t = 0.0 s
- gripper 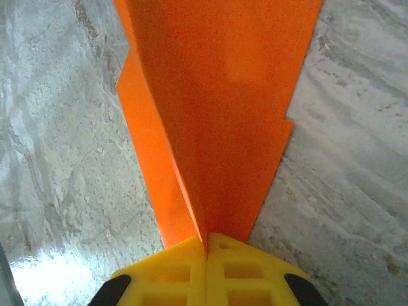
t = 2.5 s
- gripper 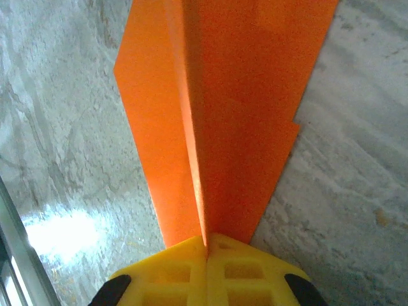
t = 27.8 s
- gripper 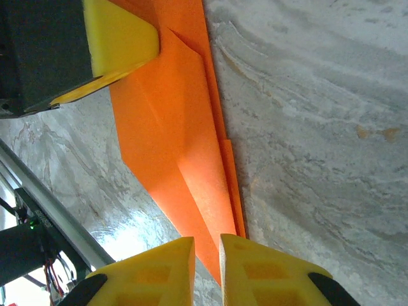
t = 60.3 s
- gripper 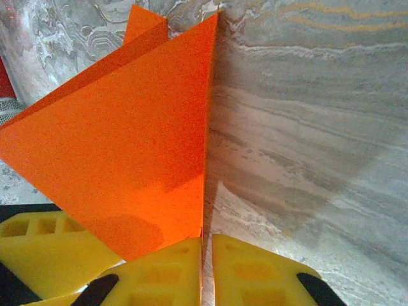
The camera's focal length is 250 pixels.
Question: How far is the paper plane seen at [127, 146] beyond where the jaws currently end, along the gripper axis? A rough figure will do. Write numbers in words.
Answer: two centimetres

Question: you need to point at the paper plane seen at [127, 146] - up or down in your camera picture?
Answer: up

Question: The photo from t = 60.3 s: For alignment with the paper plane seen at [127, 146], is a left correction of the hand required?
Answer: yes

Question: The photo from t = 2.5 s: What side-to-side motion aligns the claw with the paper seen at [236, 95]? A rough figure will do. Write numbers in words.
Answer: right by one centimetre

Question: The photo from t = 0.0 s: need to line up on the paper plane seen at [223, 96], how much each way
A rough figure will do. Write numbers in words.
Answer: right by one centimetre / up by five centimetres

